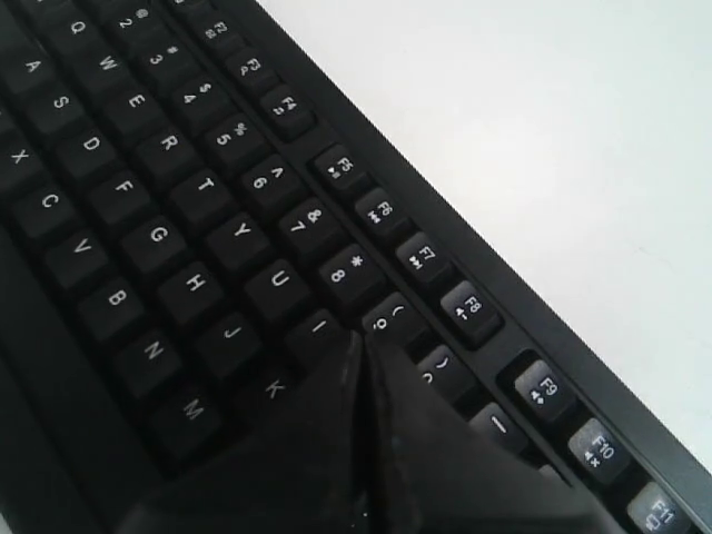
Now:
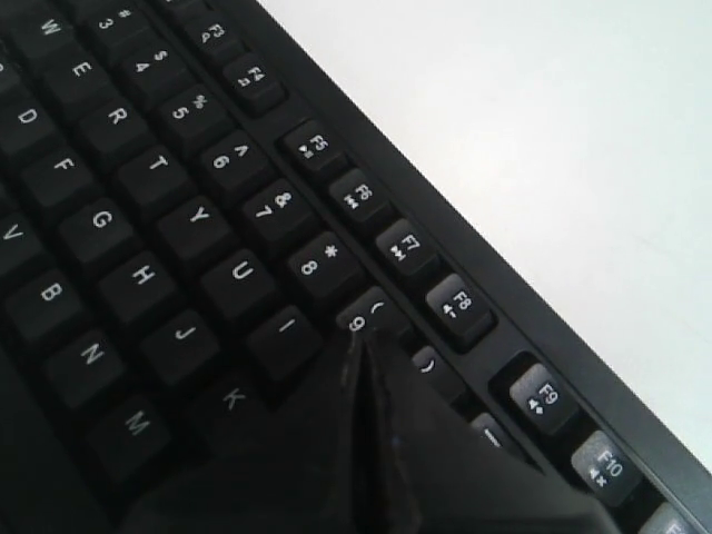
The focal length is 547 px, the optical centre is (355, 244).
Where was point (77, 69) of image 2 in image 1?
[132, 101]
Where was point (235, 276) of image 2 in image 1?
[273, 283]
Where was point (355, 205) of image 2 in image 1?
[377, 220]
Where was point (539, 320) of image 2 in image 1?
[541, 322]
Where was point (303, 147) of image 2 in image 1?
[331, 168]
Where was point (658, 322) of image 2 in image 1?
[652, 322]
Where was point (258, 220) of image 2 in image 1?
[293, 234]
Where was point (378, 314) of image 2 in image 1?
[399, 316]
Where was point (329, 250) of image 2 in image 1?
[355, 260]
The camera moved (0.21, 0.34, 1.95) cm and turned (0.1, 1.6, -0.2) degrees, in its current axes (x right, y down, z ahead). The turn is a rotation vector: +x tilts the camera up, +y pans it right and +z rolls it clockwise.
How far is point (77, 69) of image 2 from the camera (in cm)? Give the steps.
Same point in image 1: (132, 101)
Lens distortion: small
Without the rotation = (132, 101) rotated by (-0.1, -1.6, 0.2) degrees = (115, 100)
Disparity in x = 115 - 77 = 38 px
Pixels from centre = 115 - 355 = -240 px
Depth = (focal length × move right - pixels from centre × move ahead) / disparity = (547 × 0.21 - (-240) × 1.95) / 38 = (114.87 - (-468)) / 38 = 582.87 / 38 = 15.3 cm
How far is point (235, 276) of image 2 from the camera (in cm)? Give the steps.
Same point in image 1: (273, 283)
Lens distortion: small
Without the rotation = (273, 283) rotated by (-0.1, -1.6, 0.2) degrees = (257, 284)
Disparity in x = 257 - 235 = 22 px
Pixels from centre = 257 - 355 = -98 px
Depth = (focal length × move right - pixels from centre × move ahead) / disparity = (547 × 0.21 - (-98) × 1.95) / 22 = (114.87 - (-191.1)) / 22 = 305.97 / 22 = 13.9 cm
